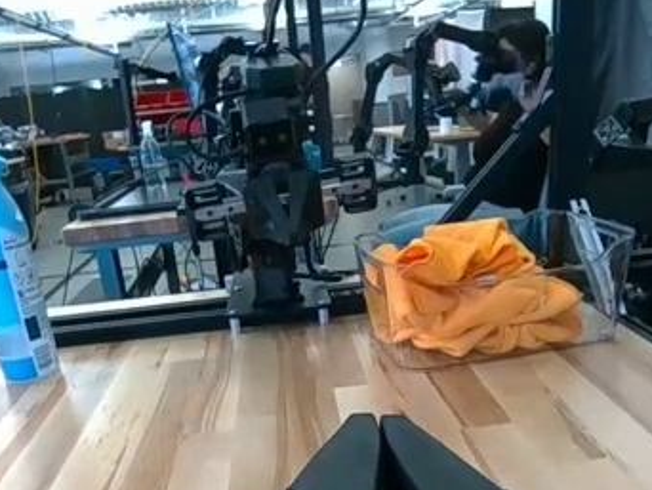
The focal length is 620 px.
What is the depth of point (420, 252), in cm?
57.5
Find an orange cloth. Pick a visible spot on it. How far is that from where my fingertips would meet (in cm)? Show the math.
Where the fingertips would meet: at (383, 447), depth ~ 11.0 cm
Orange cloth: at (471, 298), depth ~ 58.5 cm
Ahead = object depth - fingertip depth = 58.5 - 11.0 = 47.5 cm
Right of the fingertips ~ 12.7 cm
Down from the fingertips ~ -5.8 cm
Distance = sqrt(ahead**2 + right**2 + down**2) = sqrt(47.5**2 + 12.7**2 + (-5.8)**2) = 49.5 cm
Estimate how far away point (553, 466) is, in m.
0.424
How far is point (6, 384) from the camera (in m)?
0.659
